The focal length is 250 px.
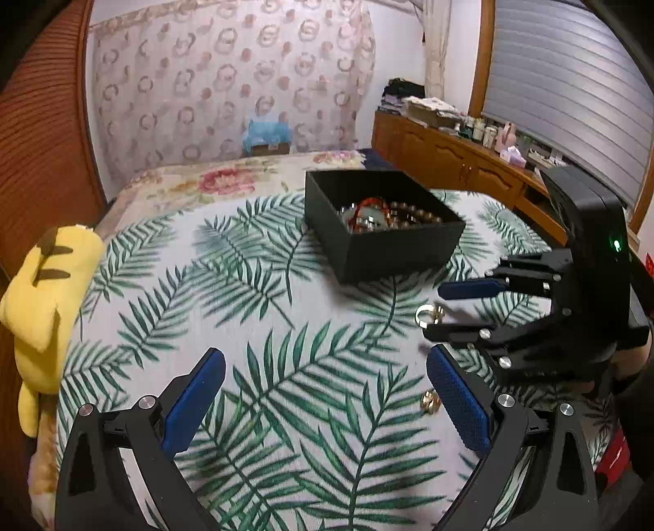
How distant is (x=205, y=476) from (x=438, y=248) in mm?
261

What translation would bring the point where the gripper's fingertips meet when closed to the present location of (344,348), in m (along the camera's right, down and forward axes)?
(0.013, 0.016, 0.046)

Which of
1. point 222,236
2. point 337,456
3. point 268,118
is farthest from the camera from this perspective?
point 268,118

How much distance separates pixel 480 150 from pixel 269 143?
59.02 inches

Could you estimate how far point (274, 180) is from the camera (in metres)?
1.04

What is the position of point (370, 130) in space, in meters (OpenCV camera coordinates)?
(0.403, -1.364, 2.025)

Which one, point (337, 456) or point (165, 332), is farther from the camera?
point (165, 332)

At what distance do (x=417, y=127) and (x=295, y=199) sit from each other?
173.5cm

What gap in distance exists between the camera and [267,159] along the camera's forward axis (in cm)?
122.3

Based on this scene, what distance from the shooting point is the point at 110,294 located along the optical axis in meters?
0.18

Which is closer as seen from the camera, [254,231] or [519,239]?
[254,231]

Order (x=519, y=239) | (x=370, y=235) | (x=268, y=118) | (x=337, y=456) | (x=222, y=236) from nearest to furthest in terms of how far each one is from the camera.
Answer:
(x=337, y=456) < (x=370, y=235) < (x=222, y=236) < (x=519, y=239) < (x=268, y=118)

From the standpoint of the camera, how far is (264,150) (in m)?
1.64

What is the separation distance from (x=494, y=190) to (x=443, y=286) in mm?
1347

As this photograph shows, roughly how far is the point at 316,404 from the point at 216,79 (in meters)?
2.09

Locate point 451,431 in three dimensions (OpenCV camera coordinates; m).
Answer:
(0.084, 0.104, 0.131)

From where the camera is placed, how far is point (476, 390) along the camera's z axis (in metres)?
0.07

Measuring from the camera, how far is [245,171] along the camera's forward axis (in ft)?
3.60

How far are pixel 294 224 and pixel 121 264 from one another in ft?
0.69

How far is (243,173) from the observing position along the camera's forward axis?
1083 millimetres

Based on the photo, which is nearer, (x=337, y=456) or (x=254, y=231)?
(x=337, y=456)

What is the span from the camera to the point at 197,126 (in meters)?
1.49

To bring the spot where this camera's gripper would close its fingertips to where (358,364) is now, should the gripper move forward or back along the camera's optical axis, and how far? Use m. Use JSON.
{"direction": "forward", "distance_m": 0.036}

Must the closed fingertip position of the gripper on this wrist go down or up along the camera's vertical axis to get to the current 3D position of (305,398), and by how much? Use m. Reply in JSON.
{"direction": "down", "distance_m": 0.042}

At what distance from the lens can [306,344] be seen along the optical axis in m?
0.17

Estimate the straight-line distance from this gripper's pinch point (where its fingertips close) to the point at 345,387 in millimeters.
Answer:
46

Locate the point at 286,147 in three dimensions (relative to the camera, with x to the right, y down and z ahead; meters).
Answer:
(-0.305, -1.000, 1.725)
